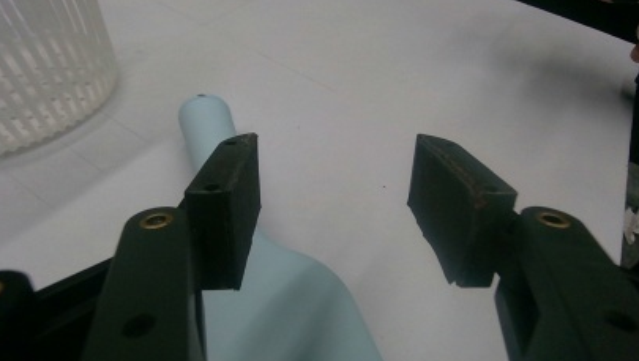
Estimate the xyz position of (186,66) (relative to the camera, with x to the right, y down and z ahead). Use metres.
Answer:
(-0.101, -0.086, 0.259)

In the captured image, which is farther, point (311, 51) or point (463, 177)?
point (311, 51)

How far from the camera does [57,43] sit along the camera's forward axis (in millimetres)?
176

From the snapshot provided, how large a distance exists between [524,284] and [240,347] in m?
0.094

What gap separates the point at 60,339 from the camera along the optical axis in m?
0.062

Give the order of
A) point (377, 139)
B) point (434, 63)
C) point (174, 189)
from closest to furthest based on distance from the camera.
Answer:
point (174, 189) → point (377, 139) → point (434, 63)

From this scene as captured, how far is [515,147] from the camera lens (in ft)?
0.817

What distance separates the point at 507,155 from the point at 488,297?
4.44 inches

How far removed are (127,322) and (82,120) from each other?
0.211 meters

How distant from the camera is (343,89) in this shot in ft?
0.872

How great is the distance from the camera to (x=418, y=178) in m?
0.105

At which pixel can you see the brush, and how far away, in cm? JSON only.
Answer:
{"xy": [300, 309], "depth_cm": 12.8}

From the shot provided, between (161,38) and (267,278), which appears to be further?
(161,38)

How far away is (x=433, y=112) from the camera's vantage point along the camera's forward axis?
26.2 centimetres

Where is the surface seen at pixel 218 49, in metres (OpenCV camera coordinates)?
(-0.082, -0.106, 0.277)

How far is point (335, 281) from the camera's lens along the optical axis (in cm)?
13.8

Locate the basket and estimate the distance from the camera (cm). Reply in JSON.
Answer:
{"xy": [40, 65], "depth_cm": 17.2}

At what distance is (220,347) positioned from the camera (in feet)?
0.395

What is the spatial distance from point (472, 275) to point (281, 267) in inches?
3.00
